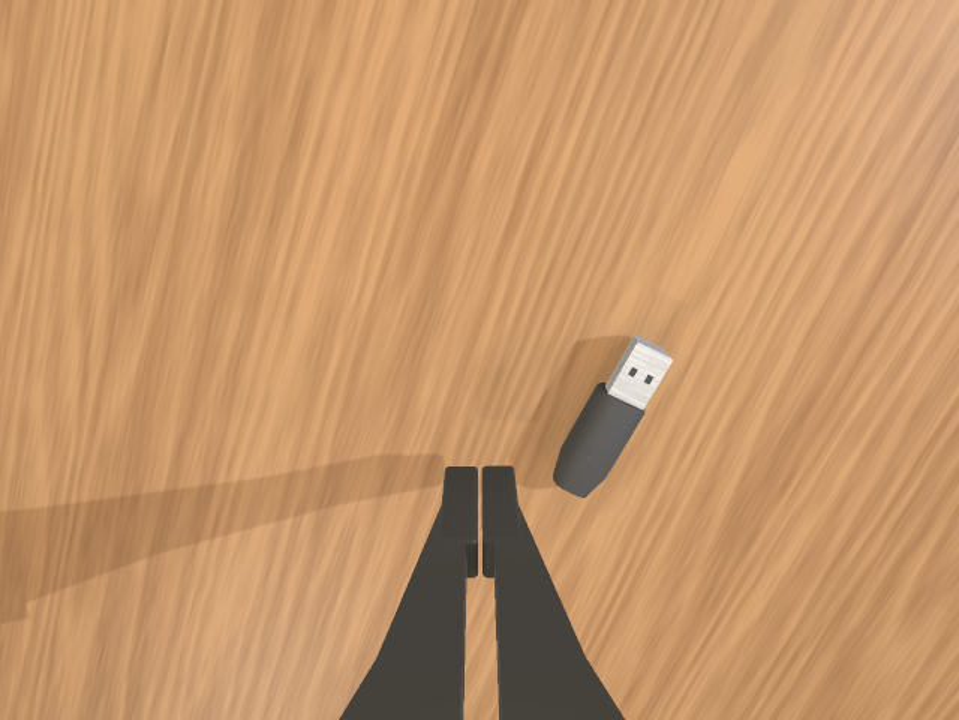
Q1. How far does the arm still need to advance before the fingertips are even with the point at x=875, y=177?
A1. approximately 0.008 m

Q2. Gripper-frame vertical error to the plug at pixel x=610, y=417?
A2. up: 0.014 m

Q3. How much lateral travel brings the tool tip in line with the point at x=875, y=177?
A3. right: 0.075 m

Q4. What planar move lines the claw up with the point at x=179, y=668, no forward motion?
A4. left: 0.076 m, then down: 0.061 m

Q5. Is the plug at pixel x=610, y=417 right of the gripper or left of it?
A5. right

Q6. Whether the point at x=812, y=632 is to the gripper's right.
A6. yes

